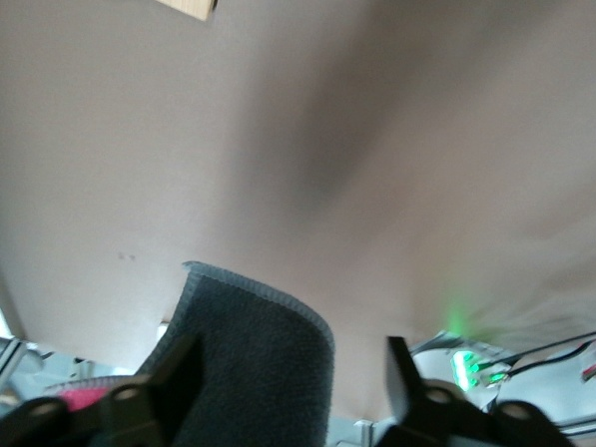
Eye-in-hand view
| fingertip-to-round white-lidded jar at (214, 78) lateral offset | Not found |
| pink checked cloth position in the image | Can't see any pink checked cloth |
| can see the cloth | Yes |
